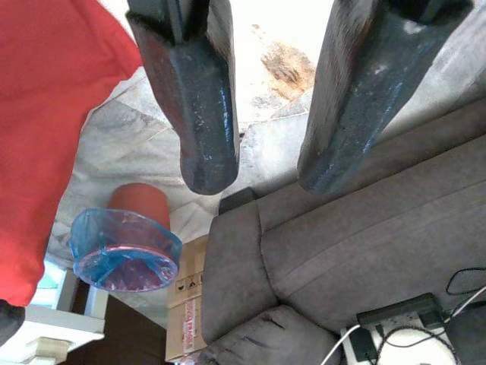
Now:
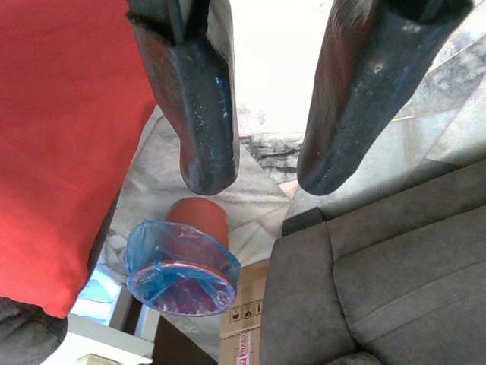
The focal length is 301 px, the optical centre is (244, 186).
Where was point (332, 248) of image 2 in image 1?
[260, 223]
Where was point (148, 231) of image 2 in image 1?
[91, 219]
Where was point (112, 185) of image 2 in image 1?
[58, 189]
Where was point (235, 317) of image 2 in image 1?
[180, 288]
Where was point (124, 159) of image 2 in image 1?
[66, 165]
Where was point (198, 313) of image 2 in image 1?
[145, 288]
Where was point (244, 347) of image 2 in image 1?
[190, 313]
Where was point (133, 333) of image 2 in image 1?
[82, 313]
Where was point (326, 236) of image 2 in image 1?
[256, 212]
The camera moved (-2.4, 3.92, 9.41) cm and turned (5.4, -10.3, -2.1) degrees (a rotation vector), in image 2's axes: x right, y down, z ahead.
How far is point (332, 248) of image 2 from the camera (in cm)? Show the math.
In image 1: (260, 223)
Lens distortion: small
With the camera's turn undone = (260, 223) rotated by (-5.4, 10.3, 2.1) degrees = (314, 255)
Disparity in x = 314 - 332 = -18 px
Pixels from centre = 314 - 244 = 70 px
Depth = (focal length × move right - pixels from centre × move ahead) / disparity = (301 × (-2.4) - 70 × 9.41) / (-18) = (-722.4 - 658.7) / (-18) = -1381.1 / (-18) = 76.7 cm
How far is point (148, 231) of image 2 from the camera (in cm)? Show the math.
In image 1: (91, 219)
Lens distortion: small
With the camera's turn undone = (91, 219) rotated by (-5.4, 10.3, 2.1) degrees = (151, 240)
Disparity in y = 240 - 231 = 9 px, too small to triangulate
Depth by eye ≈ 75.5 cm
